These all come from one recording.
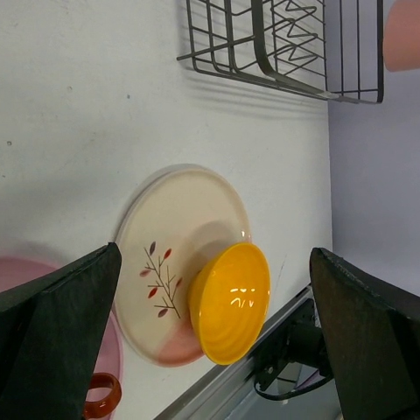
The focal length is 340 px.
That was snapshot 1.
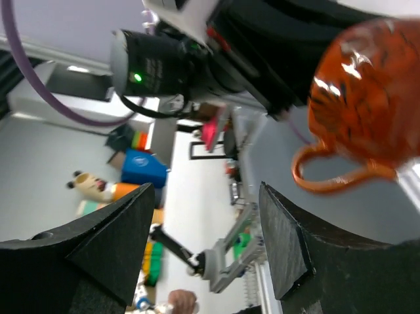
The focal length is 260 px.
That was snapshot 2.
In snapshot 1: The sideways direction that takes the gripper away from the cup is right.
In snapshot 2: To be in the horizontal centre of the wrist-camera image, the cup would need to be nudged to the left.
